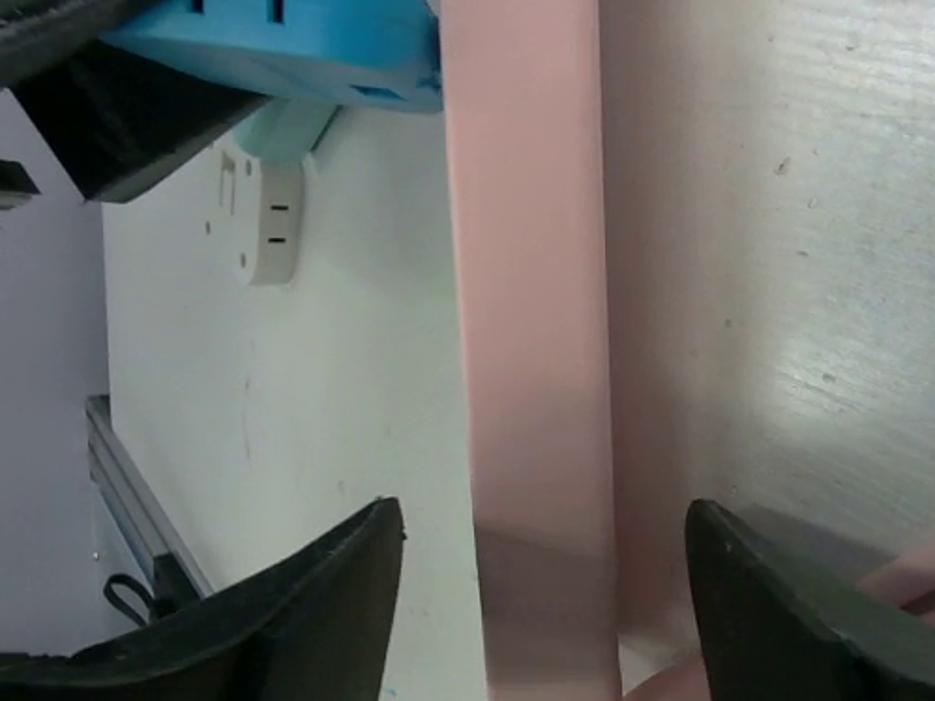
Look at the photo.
Measured against the claw, the white plug @ x=255, y=222 lies left.
The distance from the fingertips to the pink strip @ x=518, y=25 is 3.6 inches.
The camera depth at the white plug @ x=255, y=222 is 10.9 inches.
